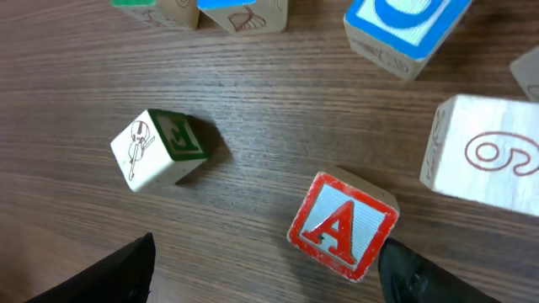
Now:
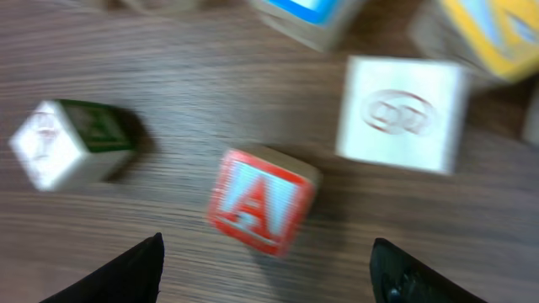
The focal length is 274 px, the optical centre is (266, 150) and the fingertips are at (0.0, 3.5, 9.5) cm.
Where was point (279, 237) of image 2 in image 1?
[358, 262]
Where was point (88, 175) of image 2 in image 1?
[168, 179]
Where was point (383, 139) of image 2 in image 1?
[487, 179]
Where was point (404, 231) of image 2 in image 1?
[483, 268]
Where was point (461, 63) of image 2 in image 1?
out of view
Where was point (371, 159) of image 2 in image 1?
[470, 198]
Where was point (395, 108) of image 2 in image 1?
[506, 150]
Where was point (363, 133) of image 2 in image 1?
[464, 171]
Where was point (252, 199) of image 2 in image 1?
[337, 223]
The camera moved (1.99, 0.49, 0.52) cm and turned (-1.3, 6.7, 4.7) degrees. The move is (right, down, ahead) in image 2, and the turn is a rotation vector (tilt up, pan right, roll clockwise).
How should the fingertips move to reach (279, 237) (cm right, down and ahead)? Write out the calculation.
In image 1: (358, 262)
Lens distortion: small
With the camera's turn undone = (358, 262) rotated by (1.3, -6.7, -4.7) degrees = (331, 245)
Parallax in x = 331 − 279 = 52 px
Pixels from centre = 331 − 266 = 65 px
Depth = (focal length × move right − pixels from centre × move ahead) ÷ parallax = (274 × 1.99 − 65 × 0.52) ÷ 52 = (545.26 − 33.8) ÷ 52 = 511.46 ÷ 52 = 9.8 cm
Right of the camera = (x − centre x) × depth ÷ focal length = (279 − 266) × 9.8 ÷ 274 = 0.5 cm
Down from the camera = (y − centre y) × depth ÷ focal length = (237 − 150) × 9.8 ÷ 274 = 3.1 cm
From the fingertips = (right, down, depth) − fingertips = (0.5, 3.1, 9.8) − (0.0, 3.5, 9.5) = (0.5, -0.4, 0.3) cm
Would the fingertips close on that exact spot? yes
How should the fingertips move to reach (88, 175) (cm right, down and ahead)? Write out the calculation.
In image 1: (168, 179)
Lens distortion: small
With the camera's turn undone = (168, 179) rotated by (1.3, -6.7, -4.7) degrees = (133, 184)
Parallax in x = 133 − 88 = 45 px
Pixels from centre = 133 − 266 = -133 px
Depth = (focal length × move right − pixels from centre × move ahead) ÷ parallax = (274 × 1.99 − (-133) × 0.52) ÷ 45 = (545.26 − (-69.16)) ÷ 45 = 614.42 ÷ 45 = 13.7 cm
Right of the camera = (x − centre x) × depth ÷ focal length = (88 − 266) × 13.7 ÷ 274 = -8.9 cm
Down from the camera = (y − centre y) × depth ÷ focal length = (175 − 150) × 13.7 ÷ 274 = 1.2 cm
From the fingertips = (right, down, depth) − fingertips = (-8.9, 1.2, 13.7) − (0.0, 3.5, 9.5) = (-8.9, -2.3, 4.2) cm
Would the fingertips close on that exact spot? no
